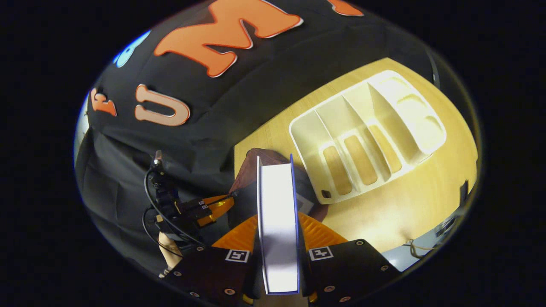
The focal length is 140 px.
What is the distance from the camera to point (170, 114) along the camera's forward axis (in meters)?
0.386

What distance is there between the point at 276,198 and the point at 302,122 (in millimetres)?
242

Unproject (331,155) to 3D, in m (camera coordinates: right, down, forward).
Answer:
(0.187, -0.006, 0.412)

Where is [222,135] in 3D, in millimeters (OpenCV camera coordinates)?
(-248, -120, 620)

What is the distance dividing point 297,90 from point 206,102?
0.363m

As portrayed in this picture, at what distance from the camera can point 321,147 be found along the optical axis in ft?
1.387

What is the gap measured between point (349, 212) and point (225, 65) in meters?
0.616

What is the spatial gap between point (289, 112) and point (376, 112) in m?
0.384

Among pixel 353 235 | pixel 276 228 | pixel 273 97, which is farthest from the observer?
pixel 273 97

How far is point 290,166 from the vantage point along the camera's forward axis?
0.140 meters

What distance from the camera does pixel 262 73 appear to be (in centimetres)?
36.5

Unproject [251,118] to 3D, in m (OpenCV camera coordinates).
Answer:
(-0.099, -0.198, 0.593)

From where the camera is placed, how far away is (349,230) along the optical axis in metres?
0.301

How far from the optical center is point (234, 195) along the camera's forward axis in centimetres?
28.9

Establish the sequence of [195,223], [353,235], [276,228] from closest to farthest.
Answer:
[276,228] < [195,223] < [353,235]

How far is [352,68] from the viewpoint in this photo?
15.43 inches

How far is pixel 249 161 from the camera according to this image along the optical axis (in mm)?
500

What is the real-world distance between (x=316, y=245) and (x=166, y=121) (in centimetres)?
60.8

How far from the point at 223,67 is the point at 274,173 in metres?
0.396

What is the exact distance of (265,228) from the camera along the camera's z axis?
0.111 m

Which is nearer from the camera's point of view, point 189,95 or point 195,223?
point 195,223

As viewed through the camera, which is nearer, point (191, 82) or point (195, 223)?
point (195, 223)

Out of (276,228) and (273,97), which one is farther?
(273,97)
